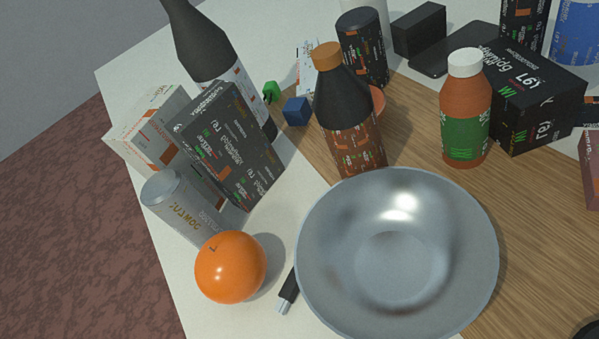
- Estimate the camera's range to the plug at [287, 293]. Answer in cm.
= 34.8
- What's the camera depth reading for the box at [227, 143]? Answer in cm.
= 40.0
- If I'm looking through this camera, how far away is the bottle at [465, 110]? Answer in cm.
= 32.0
